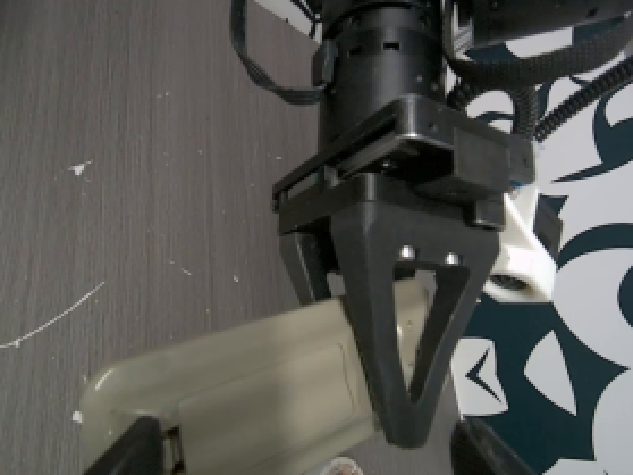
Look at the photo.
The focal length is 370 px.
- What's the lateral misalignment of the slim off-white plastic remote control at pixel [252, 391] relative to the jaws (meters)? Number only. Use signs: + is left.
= 0.016
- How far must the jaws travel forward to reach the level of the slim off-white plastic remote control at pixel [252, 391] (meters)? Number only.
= 0.017
